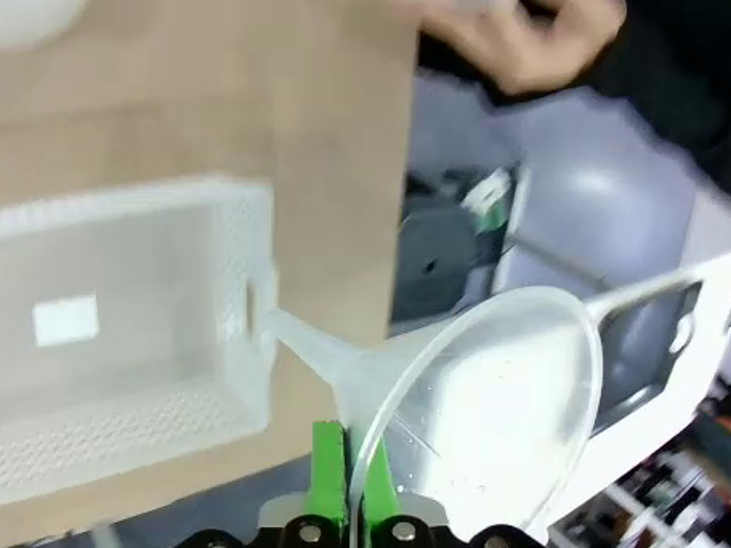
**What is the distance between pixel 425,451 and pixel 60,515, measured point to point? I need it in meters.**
~0.464m.

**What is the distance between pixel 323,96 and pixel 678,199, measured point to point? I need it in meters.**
~2.751m.

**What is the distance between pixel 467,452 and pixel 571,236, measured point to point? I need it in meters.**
~2.193m.

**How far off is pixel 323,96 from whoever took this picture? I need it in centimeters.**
~47.3cm.

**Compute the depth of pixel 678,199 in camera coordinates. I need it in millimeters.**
~2670mm.

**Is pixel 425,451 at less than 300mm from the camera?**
Yep.

